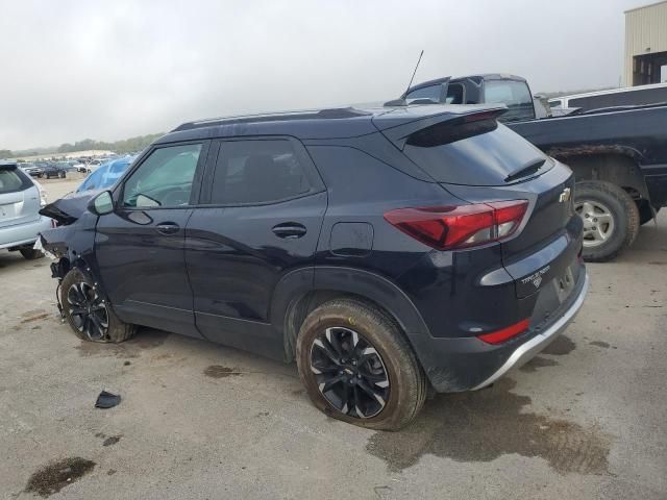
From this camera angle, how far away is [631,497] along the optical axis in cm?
249

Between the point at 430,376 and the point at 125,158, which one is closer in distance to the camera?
the point at 430,376

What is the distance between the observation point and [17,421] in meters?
3.63

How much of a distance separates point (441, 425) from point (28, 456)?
2.32 metres

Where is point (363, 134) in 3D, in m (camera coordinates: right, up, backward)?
(0.16, 0.62, -3.06)

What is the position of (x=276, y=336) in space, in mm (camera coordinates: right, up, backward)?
(-344, -527, -3453)

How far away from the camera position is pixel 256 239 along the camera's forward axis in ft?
10.9

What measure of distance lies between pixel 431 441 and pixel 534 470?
0.54m

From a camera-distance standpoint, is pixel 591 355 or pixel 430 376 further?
pixel 591 355

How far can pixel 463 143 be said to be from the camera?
307 cm

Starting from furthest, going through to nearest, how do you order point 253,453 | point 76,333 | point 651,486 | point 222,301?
point 76,333 → point 222,301 → point 253,453 → point 651,486

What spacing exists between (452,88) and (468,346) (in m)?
6.39

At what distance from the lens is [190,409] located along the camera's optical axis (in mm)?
3605

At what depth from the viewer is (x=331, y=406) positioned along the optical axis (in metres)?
3.33

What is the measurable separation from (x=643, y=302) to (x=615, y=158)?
1.66m

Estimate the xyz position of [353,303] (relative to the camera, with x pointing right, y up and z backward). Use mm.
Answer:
(109, -287, -3055)

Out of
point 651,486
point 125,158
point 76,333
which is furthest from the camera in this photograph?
point 125,158

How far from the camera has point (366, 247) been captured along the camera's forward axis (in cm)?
288

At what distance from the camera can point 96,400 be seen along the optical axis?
3834 millimetres

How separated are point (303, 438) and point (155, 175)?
2.15 meters

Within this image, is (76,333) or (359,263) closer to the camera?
(359,263)

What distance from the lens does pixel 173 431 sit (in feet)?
11.0

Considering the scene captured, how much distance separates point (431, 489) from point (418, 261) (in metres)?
1.06
